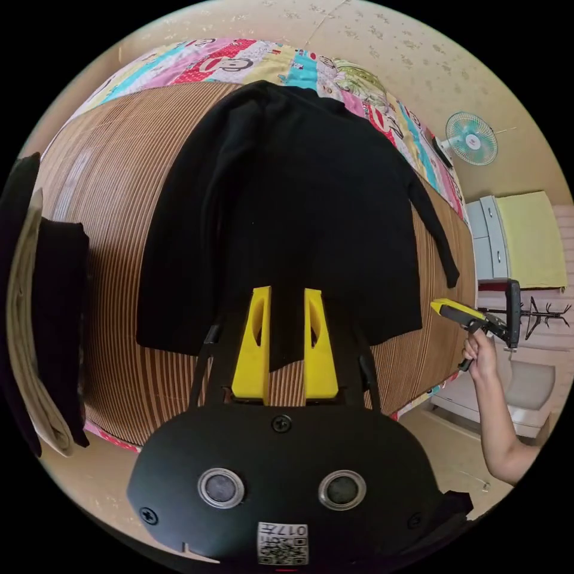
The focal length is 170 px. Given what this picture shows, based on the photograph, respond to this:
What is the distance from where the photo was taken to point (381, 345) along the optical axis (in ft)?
1.068

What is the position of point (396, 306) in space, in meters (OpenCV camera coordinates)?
(0.234, 0.033, 0.330)

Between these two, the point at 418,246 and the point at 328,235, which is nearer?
the point at 328,235

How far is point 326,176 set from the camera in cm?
26.9

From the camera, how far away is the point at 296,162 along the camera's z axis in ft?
0.846

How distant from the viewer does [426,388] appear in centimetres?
45.0

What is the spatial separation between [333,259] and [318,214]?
0.272 ft

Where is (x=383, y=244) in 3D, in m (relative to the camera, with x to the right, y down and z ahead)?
(0.193, -0.099, 0.314)

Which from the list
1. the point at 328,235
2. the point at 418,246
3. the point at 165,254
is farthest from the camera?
the point at 418,246

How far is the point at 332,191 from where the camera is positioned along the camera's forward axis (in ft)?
0.902

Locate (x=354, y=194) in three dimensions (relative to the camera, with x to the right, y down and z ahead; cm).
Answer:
(12.6, -19.3, 29.0)

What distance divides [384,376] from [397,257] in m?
0.280

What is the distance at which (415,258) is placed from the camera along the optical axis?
0.358 m

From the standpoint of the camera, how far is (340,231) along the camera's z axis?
28.3 cm

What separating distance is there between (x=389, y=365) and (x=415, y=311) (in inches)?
6.06

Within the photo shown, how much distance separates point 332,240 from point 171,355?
0.317 meters

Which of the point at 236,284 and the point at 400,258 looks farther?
the point at 400,258

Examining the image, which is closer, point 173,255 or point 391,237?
point 173,255

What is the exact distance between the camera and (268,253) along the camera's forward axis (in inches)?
9.60

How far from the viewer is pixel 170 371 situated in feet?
0.640

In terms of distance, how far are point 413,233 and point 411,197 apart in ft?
0.421

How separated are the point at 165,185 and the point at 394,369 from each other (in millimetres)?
606

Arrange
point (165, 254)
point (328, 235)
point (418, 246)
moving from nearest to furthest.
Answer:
point (165, 254), point (328, 235), point (418, 246)
